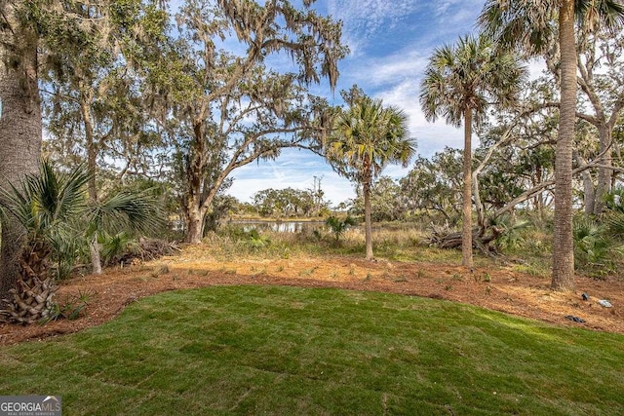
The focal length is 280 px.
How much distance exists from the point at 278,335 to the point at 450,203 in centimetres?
2324

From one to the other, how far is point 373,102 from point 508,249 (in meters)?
9.05

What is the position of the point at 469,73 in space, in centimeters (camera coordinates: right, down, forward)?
(459, -392, 828)

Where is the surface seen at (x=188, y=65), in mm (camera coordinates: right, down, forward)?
(-4941, -5703, 11391)

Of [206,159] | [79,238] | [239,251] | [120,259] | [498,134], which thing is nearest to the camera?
[79,238]

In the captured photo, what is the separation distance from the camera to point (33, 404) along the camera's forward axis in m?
2.29

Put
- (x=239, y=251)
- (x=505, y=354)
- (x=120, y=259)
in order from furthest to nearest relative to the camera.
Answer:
(x=239, y=251), (x=120, y=259), (x=505, y=354)

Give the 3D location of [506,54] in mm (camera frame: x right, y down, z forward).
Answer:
(5473, -4334, 8000)

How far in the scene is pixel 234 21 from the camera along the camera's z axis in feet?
33.9

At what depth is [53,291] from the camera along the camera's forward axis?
4117mm

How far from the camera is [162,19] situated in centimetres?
609

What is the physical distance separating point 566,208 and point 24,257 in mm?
9698

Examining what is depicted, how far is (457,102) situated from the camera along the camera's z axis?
875cm

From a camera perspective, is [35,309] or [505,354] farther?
[35,309]

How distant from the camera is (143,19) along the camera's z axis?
5.27m

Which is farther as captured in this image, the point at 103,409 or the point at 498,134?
the point at 498,134

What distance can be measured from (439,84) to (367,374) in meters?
8.65

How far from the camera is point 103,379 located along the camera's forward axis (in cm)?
259

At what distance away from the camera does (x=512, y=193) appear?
18891 millimetres

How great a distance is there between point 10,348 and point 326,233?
13.5 metres

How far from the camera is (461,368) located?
2883mm

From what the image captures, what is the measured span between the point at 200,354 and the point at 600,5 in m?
11.0

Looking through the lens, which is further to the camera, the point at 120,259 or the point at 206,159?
the point at 206,159
